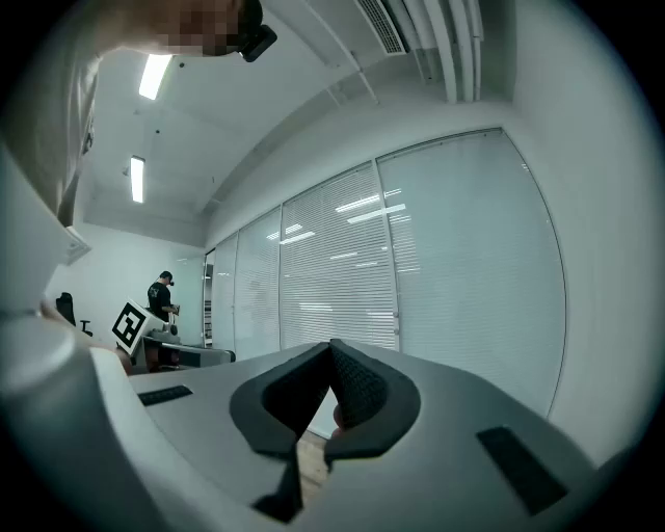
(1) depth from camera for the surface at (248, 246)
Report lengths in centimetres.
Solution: 206.9
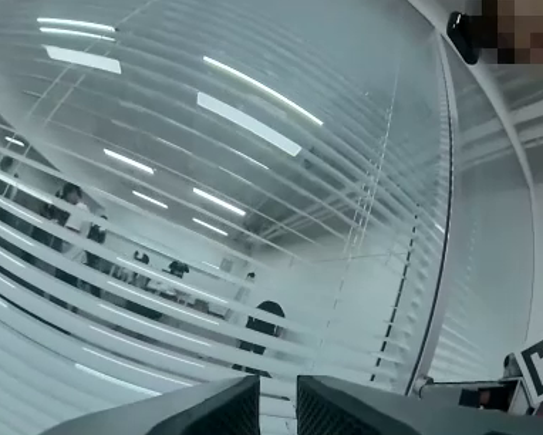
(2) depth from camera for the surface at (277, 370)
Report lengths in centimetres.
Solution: 15.8
